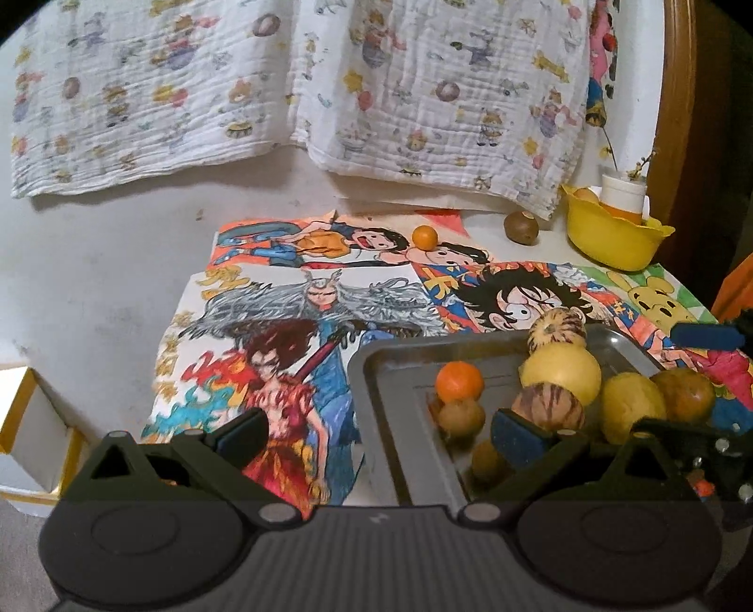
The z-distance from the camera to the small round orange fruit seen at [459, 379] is 22.8 cm.
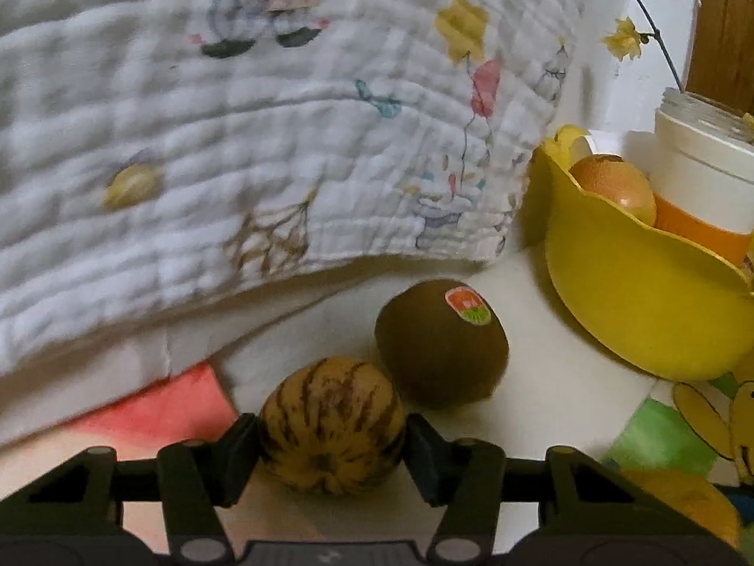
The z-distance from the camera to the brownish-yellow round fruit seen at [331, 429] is 12.9 cm.
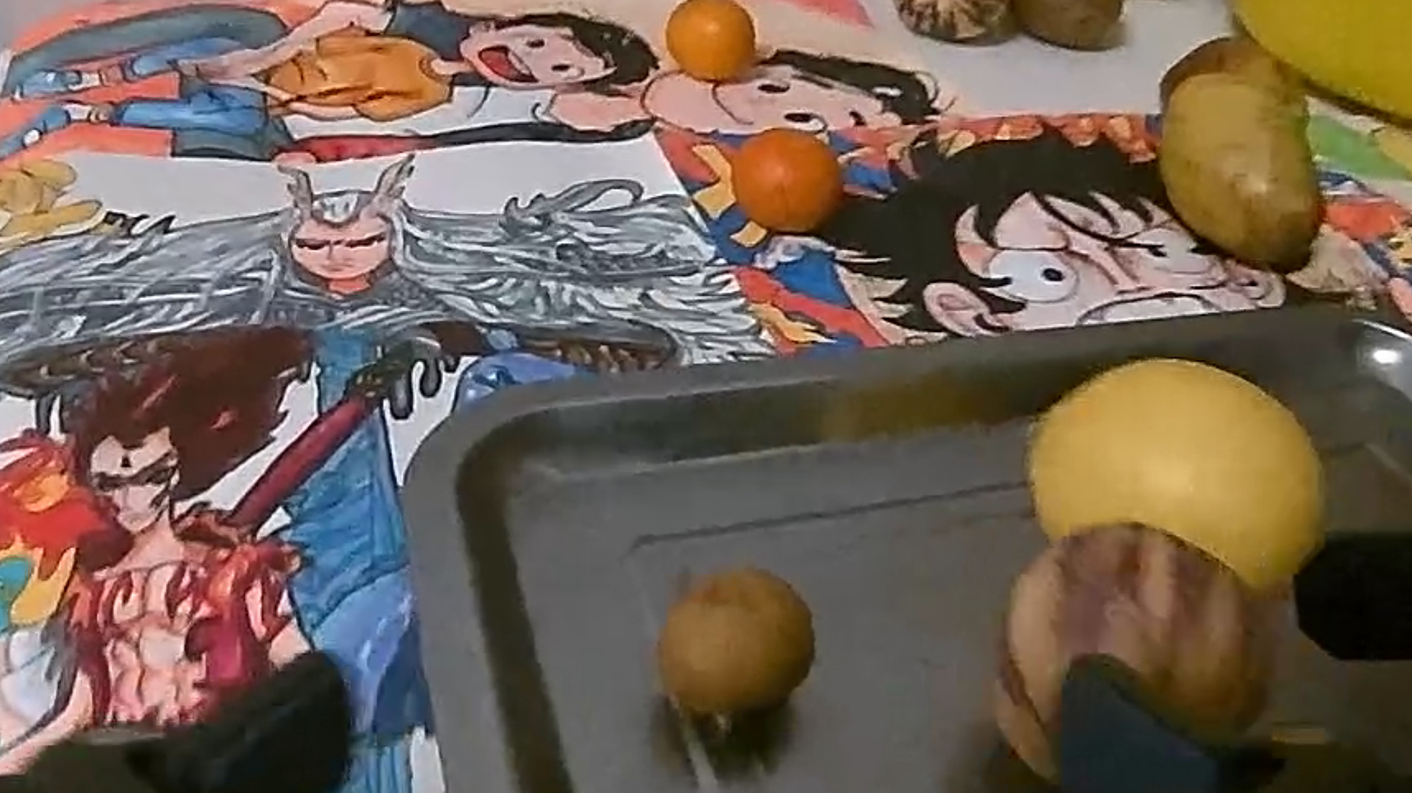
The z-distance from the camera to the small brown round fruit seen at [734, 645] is 21.0 cm.
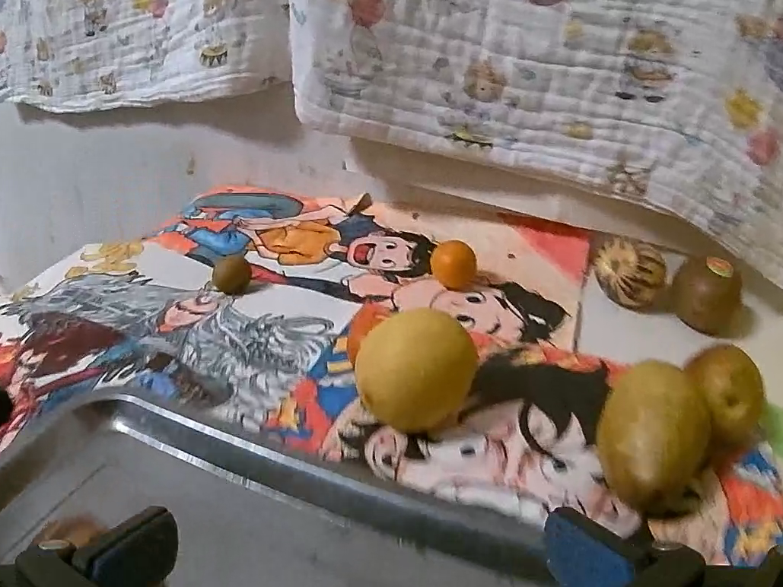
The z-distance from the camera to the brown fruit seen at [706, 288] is 33.9 cm.
